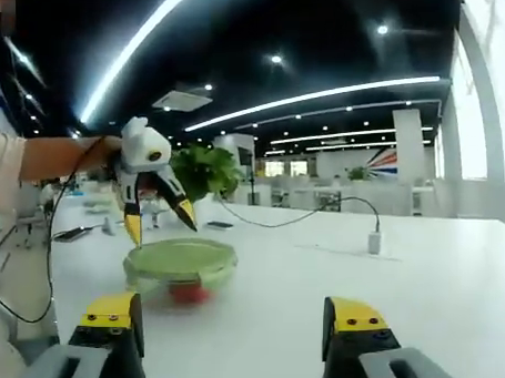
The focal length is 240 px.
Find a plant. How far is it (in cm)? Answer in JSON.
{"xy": [206, 172], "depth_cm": 79.7}
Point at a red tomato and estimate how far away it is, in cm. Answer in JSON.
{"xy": [190, 292], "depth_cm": 31.2}
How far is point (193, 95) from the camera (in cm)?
392.8
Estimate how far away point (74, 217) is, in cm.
103.3
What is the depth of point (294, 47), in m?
2.808
